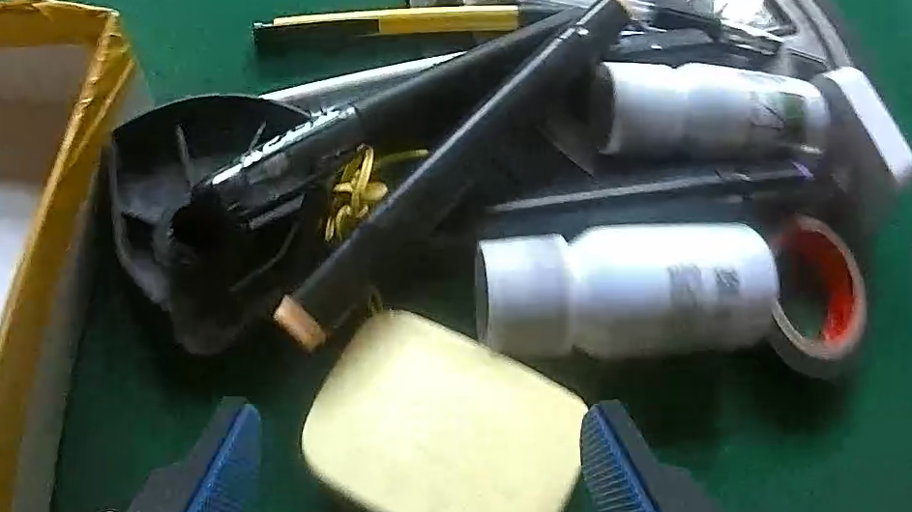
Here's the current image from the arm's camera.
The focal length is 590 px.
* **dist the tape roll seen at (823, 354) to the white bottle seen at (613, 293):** 86 millimetres
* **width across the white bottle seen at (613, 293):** 34 millimetres
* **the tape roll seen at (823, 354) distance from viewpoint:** 156 millimetres
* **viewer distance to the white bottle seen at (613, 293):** 140 millimetres
